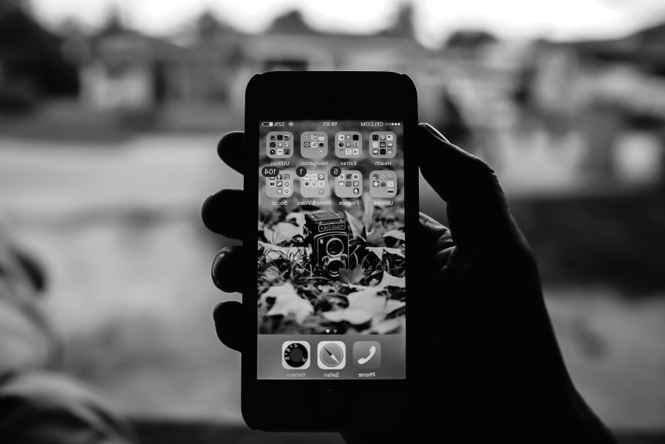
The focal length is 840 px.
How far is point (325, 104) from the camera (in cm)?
29.1
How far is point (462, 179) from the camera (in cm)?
28.3
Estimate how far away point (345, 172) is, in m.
0.293
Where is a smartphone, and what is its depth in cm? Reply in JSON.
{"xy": [330, 249], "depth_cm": 28.8}
